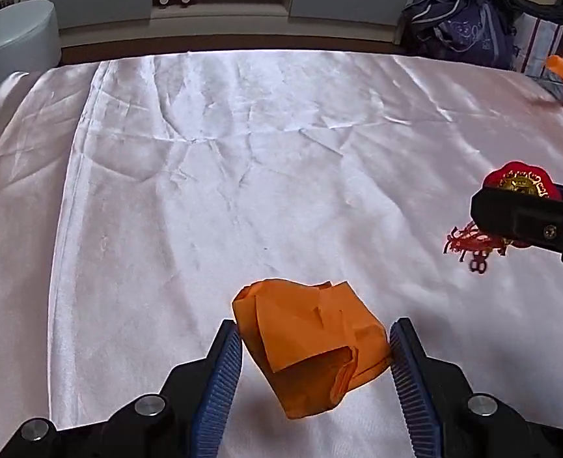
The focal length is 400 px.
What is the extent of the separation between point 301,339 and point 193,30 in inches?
57.56

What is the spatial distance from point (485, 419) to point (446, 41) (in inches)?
62.34

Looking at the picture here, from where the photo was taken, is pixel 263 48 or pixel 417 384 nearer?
pixel 417 384

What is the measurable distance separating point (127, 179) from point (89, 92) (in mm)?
138

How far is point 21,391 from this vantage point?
0.551 feet

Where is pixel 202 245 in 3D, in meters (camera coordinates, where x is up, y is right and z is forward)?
(-0.010, -0.049, 0.246)

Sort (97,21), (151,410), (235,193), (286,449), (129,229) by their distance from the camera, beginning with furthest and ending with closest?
(97,21), (235,193), (129,229), (286,449), (151,410)

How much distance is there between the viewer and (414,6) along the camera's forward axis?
1.336 m

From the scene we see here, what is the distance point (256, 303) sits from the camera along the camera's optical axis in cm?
11.2

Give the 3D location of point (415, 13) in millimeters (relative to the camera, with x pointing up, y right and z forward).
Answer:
(839, 502, 1333)

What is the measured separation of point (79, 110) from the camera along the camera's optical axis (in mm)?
321

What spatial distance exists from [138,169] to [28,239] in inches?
3.78

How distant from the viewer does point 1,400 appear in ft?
0.531

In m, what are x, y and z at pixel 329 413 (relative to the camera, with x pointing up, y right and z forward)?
(-0.093, 0.023, 0.187)

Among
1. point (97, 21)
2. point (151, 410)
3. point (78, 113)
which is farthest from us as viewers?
point (97, 21)

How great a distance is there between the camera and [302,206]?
0.279 meters

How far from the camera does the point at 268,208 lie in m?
0.274

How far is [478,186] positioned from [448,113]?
0.117 metres

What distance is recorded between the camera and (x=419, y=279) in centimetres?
24.7

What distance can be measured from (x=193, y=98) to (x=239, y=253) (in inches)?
7.05

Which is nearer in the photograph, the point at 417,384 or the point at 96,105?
the point at 417,384

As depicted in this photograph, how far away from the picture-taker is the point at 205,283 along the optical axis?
0.229 metres
